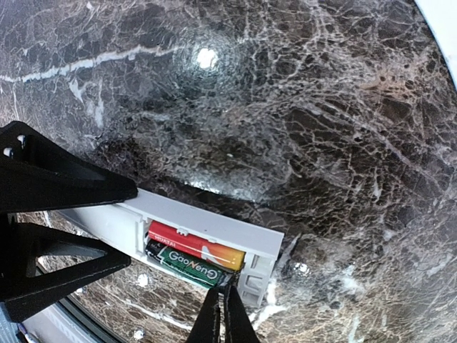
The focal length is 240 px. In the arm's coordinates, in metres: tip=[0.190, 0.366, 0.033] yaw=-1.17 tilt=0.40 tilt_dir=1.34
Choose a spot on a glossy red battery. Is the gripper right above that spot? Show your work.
Glossy red battery: pixel (218, 254)
Going straight down, the gripper lands at: (238, 266)
Error right in the image ≈ -0.003 m
Error up in the image ≈ 0.019 m
Image right, in the arm's axes = (cos(yaw), sin(yaw)) = (cos(-1.17), sin(-1.17)) = (0.390, -0.921)
Image up, in the arm's axes = (-sin(yaw), cos(yaw)) = (0.921, 0.390)
Move = error right · image right + error up · image up = -0.003 · (0.390, -0.921) + 0.019 · (0.921, 0.390) = (0.016, 0.010) m
Target = tip + move = (0.190, 0.366) + (0.016, 0.010) = (0.206, 0.376) m
Distance to move = √(0.016² + 0.010²) = 0.019 m
Lined up (within 0.02 m)? 0.019 < 0.02, so yes
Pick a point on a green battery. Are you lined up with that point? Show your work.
Green battery: pixel (203, 273)
Going straight down, the gripper lands at: (238, 266)
Error right in the image ≈ -0.009 m
Error up in the image ≈ 0.009 m (measured in the arm's xy plane; from this camera angle, the point appears below the landing spot)
Image right, in the arm's axes = (cos(yaw), sin(yaw)) = (cos(-1.17), sin(-1.17)) = (0.390, -0.921)
Image up, in the arm's axes = (-sin(yaw), cos(yaw)) = (0.921, 0.390)
Move = error right · image right + error up · image up = -0.009 · (0.390, -0.921) + 0.009 · (0.921, 0.390) = (0.005, 0.012) m
Target = tip + move = (0.190, 0.366) + (0.005, 0.012) = (0.195, 0.378) m
Distance to move = √(0.005² + 0.012²) = 0.013 m
Lined up (within 0.02 m)? 0.013 < 0.02, so yes
